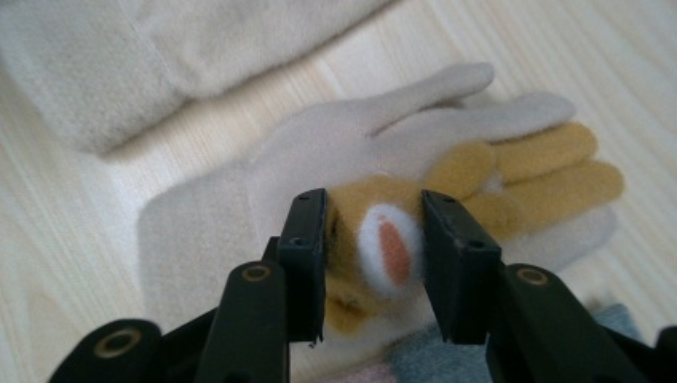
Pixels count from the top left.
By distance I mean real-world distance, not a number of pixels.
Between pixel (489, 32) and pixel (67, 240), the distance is 9 inches.
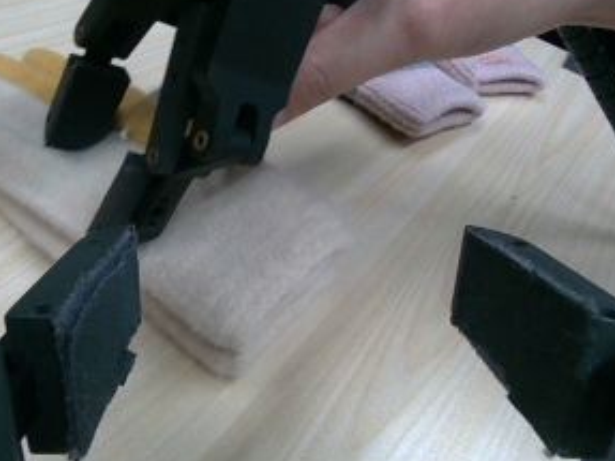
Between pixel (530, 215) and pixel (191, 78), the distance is 9 inches.
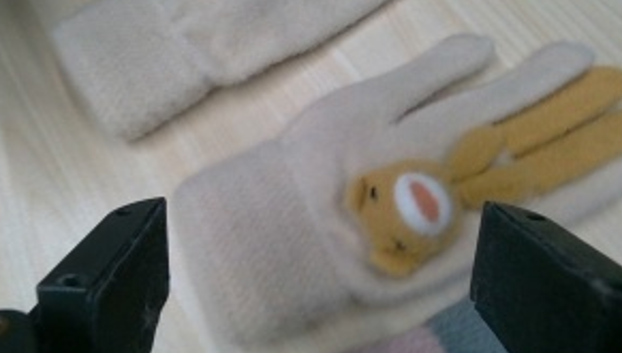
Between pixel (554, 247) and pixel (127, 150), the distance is 7 inches.
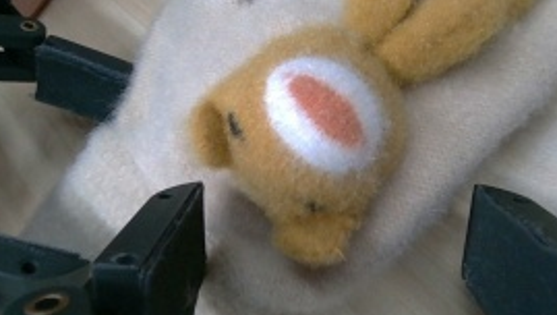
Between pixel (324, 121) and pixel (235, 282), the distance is 2 inches.
